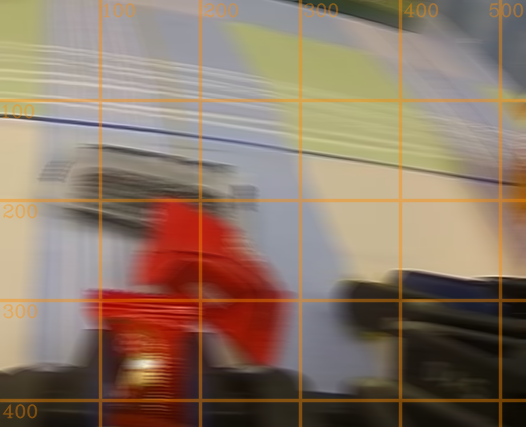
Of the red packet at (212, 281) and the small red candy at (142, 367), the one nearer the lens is the small red candy.
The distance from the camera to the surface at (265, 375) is 4in.
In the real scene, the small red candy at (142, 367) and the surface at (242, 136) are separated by 8in, point to point.
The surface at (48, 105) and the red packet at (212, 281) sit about 6in from each other.
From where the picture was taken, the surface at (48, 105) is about 11in away.
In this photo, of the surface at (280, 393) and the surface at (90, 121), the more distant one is the surface at (90, 121).
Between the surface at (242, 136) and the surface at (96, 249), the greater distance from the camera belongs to the surface at (242, 136).
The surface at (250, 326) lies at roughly 8in from the camera.
